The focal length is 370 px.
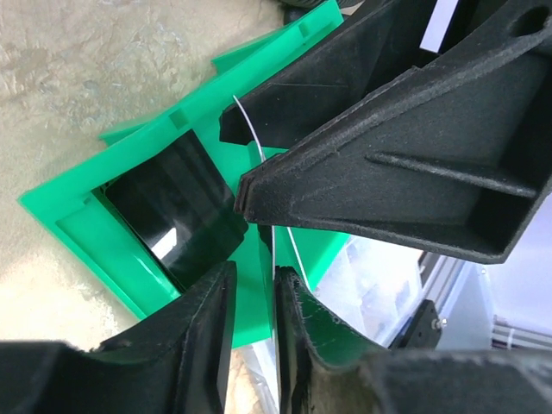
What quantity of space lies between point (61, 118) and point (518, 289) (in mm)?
721

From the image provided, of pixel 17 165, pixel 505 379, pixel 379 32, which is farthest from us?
pixel 17 165

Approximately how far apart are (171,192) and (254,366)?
14.3cm

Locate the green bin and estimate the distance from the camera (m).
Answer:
(75, 207), 0.151 m

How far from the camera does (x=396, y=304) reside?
350 millimetres

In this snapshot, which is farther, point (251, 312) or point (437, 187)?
point (251, 312)

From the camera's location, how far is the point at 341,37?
144 mm

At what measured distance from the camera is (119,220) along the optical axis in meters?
0.167

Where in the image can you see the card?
[273,253]

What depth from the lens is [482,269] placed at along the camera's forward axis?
0.631 m

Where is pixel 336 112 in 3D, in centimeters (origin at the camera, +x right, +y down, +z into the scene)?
(2.6, -4.0, 15.8)

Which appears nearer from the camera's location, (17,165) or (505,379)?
(505,379)

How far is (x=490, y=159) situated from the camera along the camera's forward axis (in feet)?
0.364

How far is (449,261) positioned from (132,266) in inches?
19.29

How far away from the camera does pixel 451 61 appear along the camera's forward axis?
93 millimetres

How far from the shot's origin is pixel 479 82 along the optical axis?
3.84 inches

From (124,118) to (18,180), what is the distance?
6.2 centimetres

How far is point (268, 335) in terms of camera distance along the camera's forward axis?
0.190 metres

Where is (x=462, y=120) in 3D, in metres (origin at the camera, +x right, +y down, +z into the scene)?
(0.052, -0.024, 0.103)
